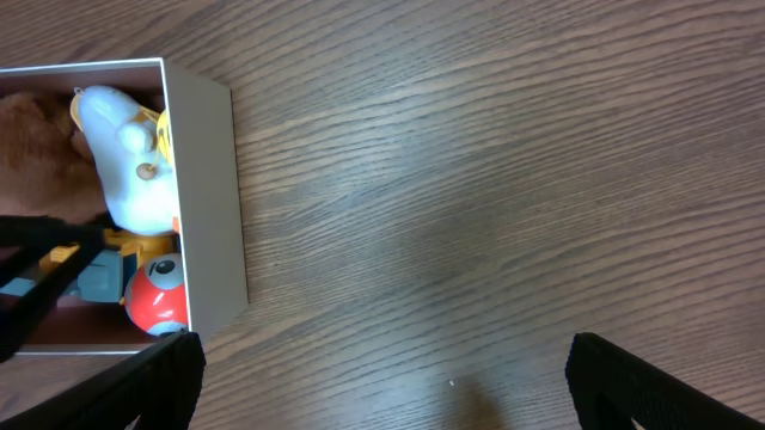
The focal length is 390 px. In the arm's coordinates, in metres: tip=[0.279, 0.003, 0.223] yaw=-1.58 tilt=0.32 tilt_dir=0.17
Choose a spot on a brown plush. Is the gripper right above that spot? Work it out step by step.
Brown plush: pixel (49, 177)
Where the gripper would land: (396, 223)
Error right in the image ~ -0.250 m
Error up in the image ~ 0.039 m
Image right, in the arm's axes = (cos(yaw), sin(yaw)) = (cos(-1.58), sin(-1.58)) = (-0.009, -1.000)
Image up, in the arm's axes = (-sin(yaw), cos(yaw)) = (1.000, -0.009)
Move = error right * image right + error up * image up = -0.250 * (-0.009, -1.000) + 0.039 * (1.000, -0.009) = (0.041, 0.250) m
Goal = tip + move = (0.279, 0.003) + (0.041, 0.250) = (0.320, 0.253) m
Distance to move = sqrt(0.041**2 + 0.250**2) = 0.253 m
Lined up (within 0.02 m)? 0.253 >= 0.02, so no
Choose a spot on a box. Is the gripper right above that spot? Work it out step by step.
Box: pixel (86, 327)
Where the gripper would land: (396, 223)
Error right in the image ~ -0.243 m
Error up in the image ~ -0.080 m
Image right, in the arm's axes = (cos(yaw), sin(yaw)) = (cos(-1.58), sin(-1.58)) = (-0.009, -1.000)
Image up, in the arm's axes = (-sin(yaw), cos(yaw)) = (1.000, -0.009)
Move = error right * image right + error up * image up = -0.243 * (-0.009, -1.000) + (-0.080) * (1.000, -0.009) = (-0.078, 0.244) m
Goal = tip + move = (0.279, 0.003) + (-0.078, 0.244) = (0.201, 0.247) m
Distance to move = sqrt((-0.078)**2 + 0.244**2) = 0.256 m
Lined up (within 0.02 m)? 0.256 >= 0.02, so no
